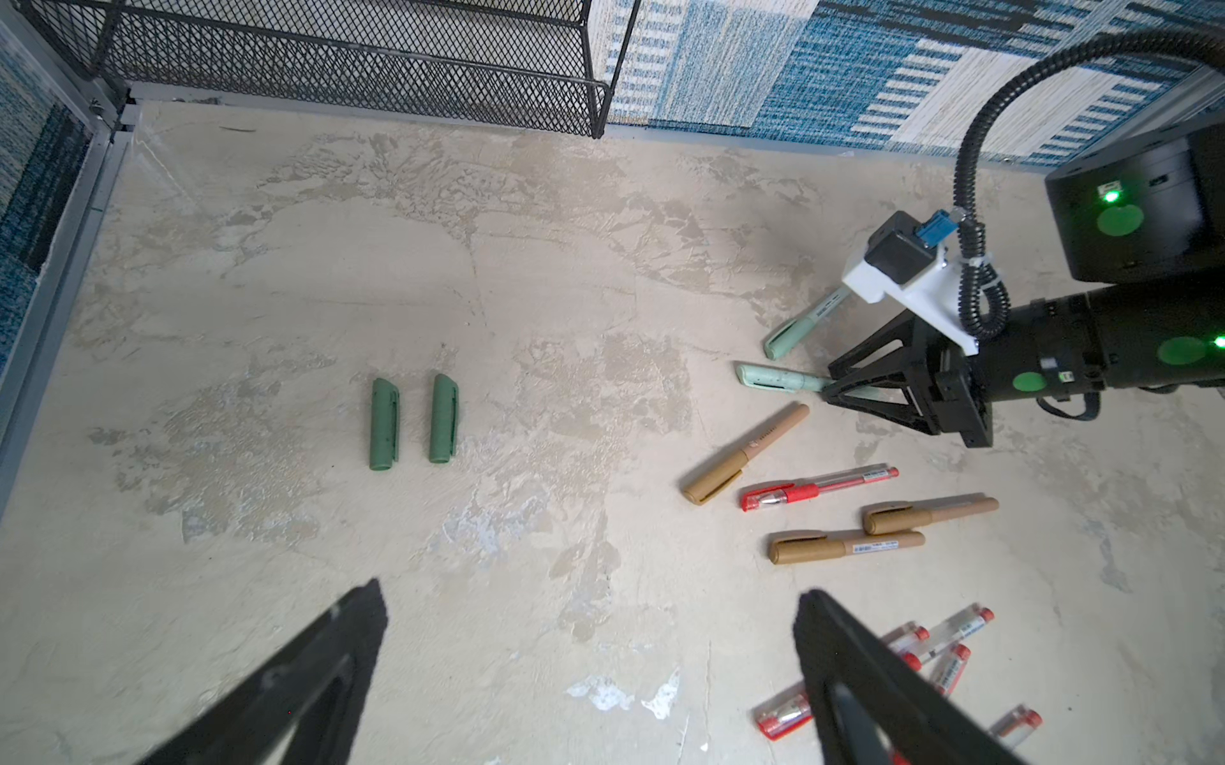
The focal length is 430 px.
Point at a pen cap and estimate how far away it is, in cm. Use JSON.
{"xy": [444, 418], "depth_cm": 29.3}
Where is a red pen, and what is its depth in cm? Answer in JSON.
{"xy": [780, 495], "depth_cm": 32.5}
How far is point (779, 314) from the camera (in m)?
0.41
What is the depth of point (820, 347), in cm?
40.0
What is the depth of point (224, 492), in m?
0.26
